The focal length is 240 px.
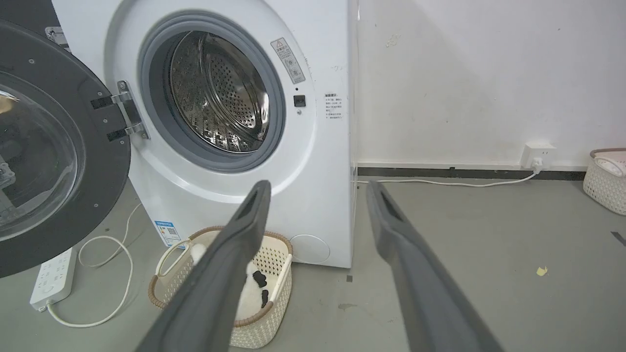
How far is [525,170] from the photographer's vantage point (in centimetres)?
93.3

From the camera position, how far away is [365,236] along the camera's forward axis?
31.00 inches

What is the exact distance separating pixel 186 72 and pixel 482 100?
972 mm

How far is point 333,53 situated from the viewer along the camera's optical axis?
0.39 m

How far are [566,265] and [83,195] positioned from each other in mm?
1204

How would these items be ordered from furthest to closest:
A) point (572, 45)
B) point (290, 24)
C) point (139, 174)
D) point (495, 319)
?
point (572, 45) > point (139, 174) > point (495, 319) > point (290, 24)

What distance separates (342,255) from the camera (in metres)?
0.63

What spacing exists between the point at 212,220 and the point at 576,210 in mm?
1192

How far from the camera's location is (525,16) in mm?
711

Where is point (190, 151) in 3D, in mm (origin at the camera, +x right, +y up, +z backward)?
(-297, 54, -591)

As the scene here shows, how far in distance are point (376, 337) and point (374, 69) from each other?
0.83 metres

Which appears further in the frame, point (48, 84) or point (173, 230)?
point (173, 230)

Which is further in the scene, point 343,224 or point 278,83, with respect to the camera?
point 343,224

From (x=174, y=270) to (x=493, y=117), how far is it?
1142 millimetres

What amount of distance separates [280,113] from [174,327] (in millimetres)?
459

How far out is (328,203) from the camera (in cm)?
55.0

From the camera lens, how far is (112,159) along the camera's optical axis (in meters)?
0.53

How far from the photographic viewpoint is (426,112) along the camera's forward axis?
0.92 metres

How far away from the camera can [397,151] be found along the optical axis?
101.9 centimetres

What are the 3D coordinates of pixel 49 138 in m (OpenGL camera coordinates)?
(-0.496, 0.066, -0.433)

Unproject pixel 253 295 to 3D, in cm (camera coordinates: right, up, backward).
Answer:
(-13.1, -27.6, -53.8)

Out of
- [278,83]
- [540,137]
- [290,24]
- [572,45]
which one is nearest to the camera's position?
[290,24]

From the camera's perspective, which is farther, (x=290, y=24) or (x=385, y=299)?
(x=385, y=299)
